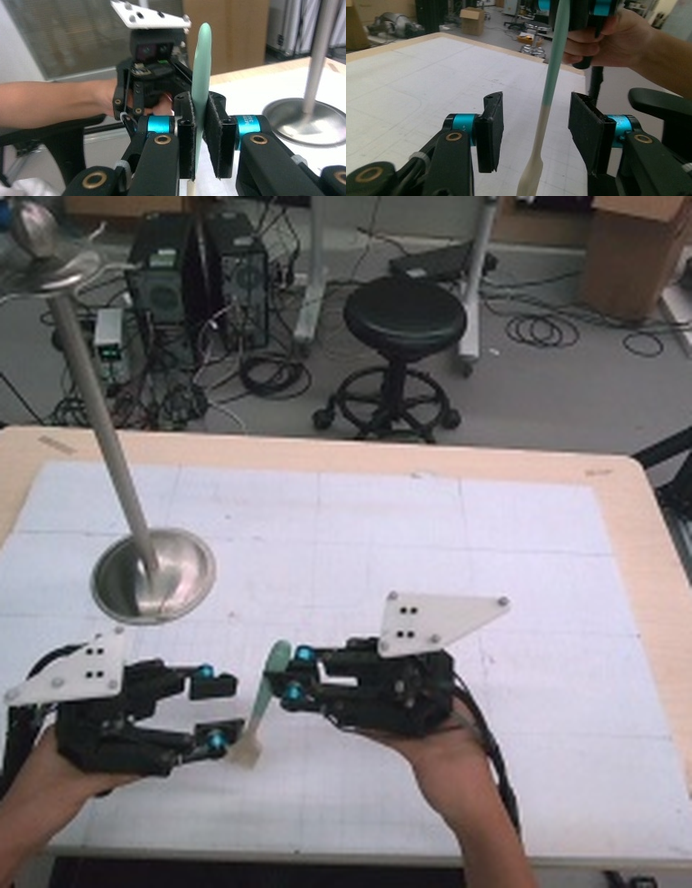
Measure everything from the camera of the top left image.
- In three-dimensional space, how far apart are the green blade near (201, 78) and point (138, 139), in m? Format: JSON
- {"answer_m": 0.04}
- How big is the depth gap between the green blade near (201, 78) and point (148, 171), in m? Format: JSON
- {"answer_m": 0.04}
- Distance from camera: which is greater, point (138, 139) or point (289, 86)? Format: JSON
- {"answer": "point (289, 86)"}
- Give me the depth of point (232, 137). Give it in m. Format: JSON
- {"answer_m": 0.08}
- how far point (148, 171) from point (232, 137)
Give it in m. Format: JSON
- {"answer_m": 0.04}
- between point (200, 66) and point (329, 149) which is further from camera
Format: JSON
- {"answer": "point (329, 149)"}
- Tell me if point (223, 192) is nearer to the camera than 0.1 meters. Format: JSON
- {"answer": false}
